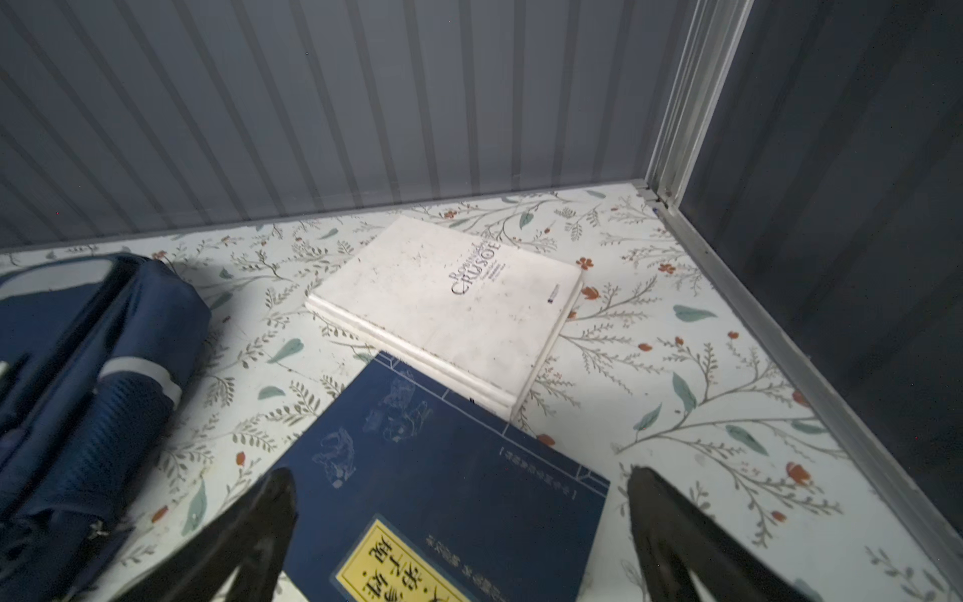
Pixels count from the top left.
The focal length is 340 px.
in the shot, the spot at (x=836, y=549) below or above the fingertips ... Below
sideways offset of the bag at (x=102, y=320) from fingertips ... Left by 284 millimeters
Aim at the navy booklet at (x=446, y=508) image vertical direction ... Down
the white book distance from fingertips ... 211 millimeters
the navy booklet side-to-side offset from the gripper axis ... Left by 9 millimeters
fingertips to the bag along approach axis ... 172 millimeters
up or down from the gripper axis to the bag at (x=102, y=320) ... Down
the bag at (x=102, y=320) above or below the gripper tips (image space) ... Above
